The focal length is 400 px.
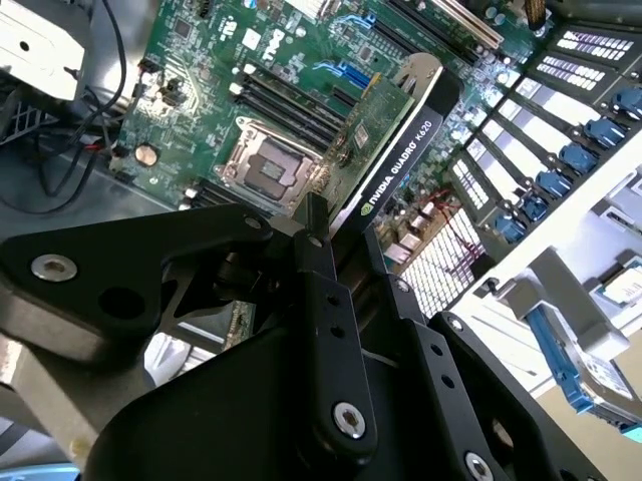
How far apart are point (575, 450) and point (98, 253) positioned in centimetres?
10.3

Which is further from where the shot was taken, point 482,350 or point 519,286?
point 519,286

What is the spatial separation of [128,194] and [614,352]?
0.47 metres

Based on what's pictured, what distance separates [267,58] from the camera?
336 mm

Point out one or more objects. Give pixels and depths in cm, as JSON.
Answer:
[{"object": "gpu", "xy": [386, 120], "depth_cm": 12.9}]

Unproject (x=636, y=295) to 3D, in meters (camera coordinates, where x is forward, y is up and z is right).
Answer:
(0.457, -0.065, 0.369)

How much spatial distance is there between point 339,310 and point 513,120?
0.974 feet

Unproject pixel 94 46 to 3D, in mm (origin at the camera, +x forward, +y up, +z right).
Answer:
(341, 168, -196)

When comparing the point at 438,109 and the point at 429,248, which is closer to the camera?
the point at 438,109

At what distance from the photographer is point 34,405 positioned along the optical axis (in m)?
0.06

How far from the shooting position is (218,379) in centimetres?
6.7

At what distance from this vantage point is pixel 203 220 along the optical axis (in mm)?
96

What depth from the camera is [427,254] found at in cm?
37.7

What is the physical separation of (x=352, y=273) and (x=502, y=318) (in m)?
0.45

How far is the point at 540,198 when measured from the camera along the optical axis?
267 mm

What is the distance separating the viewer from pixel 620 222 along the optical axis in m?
0.41

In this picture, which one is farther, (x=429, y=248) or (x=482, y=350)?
(x=429, y=248)

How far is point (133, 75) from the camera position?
0.35 meters
